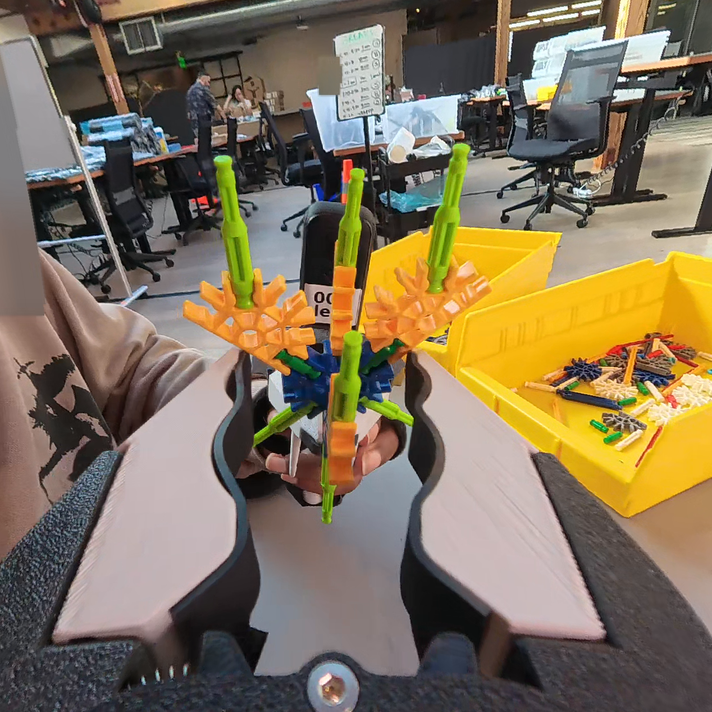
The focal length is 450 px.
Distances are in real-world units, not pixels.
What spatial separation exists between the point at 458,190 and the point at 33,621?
4.96 inches

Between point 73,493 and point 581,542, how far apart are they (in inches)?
3.51

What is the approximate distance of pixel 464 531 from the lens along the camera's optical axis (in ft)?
0.245

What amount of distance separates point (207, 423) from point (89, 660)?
52 mm

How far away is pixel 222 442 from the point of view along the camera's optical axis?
0.307 feet

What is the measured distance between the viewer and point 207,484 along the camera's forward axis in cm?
8.2

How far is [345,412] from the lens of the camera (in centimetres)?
12.6

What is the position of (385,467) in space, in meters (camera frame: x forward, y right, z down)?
(0.421, 0.026, 0.107)

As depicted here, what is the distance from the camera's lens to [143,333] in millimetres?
466

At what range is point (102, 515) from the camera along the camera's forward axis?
0.074 m

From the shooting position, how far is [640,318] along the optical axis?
1.823 feet

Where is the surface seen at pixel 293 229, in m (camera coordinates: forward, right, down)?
(4.604, -0.640, -1.222)

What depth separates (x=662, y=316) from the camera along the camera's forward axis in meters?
0.568

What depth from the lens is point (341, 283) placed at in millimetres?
142

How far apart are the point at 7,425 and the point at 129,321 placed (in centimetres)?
20.6

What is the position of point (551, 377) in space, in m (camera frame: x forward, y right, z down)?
(0.518, 0.216, 0.028)

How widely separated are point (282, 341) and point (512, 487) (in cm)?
7.3
